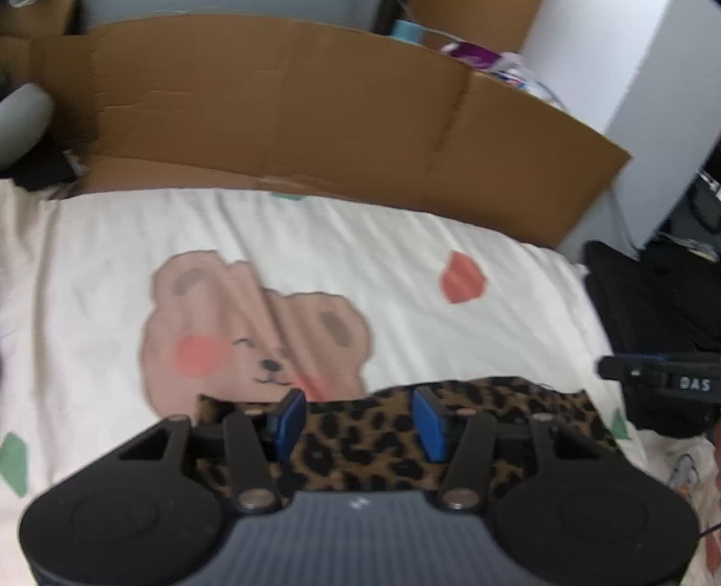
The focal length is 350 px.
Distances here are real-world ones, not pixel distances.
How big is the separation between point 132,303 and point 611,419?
483 mm

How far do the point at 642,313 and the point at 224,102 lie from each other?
0.637 m

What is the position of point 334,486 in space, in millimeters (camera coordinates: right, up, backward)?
(-16, -116, -185)

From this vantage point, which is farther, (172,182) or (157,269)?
(172,182)

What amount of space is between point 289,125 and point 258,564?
1.403ft

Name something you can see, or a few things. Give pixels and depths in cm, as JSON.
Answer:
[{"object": "cardboard sheet", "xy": [316, 114], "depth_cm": 36.7}, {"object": "leopard-print garment", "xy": [363, 443], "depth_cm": 20.4}, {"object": "white sheet", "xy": [410, 265], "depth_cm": 36.9}, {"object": "bear", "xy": [250, 330], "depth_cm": 27.1}]

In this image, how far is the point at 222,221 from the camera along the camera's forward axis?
33.3 centimetres

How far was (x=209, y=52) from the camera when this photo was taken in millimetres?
304

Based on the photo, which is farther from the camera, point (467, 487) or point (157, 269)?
point (157, 269)

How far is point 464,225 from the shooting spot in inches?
16.88

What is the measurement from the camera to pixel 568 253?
18.95 inches

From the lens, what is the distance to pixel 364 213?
1.331 ft

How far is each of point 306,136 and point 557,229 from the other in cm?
37.2

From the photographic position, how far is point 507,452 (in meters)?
0.081

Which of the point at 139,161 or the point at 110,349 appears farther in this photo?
the point at 139,161

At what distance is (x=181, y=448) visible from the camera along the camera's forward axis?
7.1cm

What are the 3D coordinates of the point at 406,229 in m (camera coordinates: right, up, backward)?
(0.054, 0.076, -0.403)

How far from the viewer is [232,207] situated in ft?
1.172
